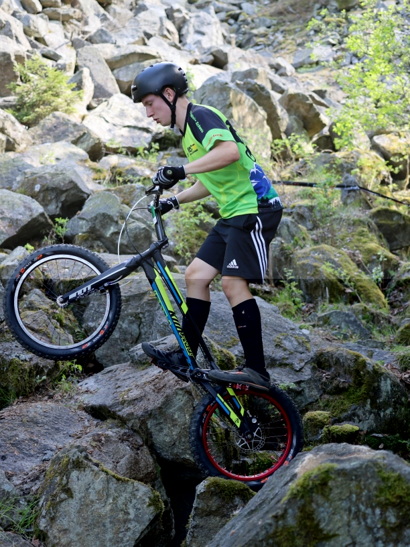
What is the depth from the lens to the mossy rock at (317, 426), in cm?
493.0
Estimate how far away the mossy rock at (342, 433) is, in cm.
470.7
